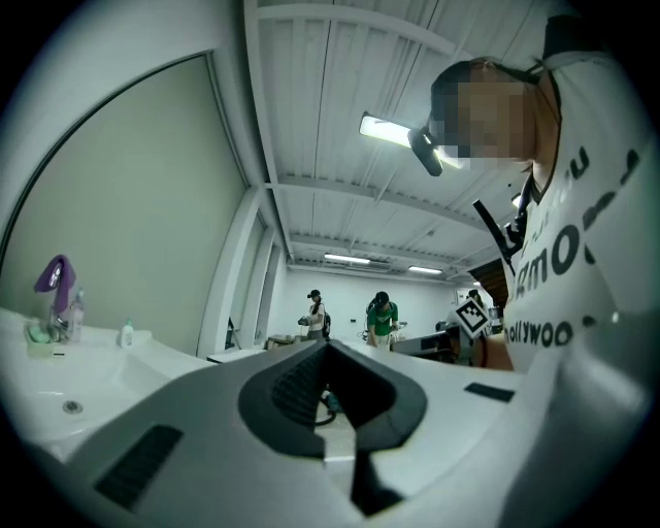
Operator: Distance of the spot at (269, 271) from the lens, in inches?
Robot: 126.4
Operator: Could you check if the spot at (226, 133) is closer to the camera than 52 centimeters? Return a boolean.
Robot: false
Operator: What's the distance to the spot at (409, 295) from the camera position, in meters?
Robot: 4.318
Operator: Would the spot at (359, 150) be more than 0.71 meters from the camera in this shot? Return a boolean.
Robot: true
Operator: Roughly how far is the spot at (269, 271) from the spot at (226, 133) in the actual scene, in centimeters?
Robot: 258.4
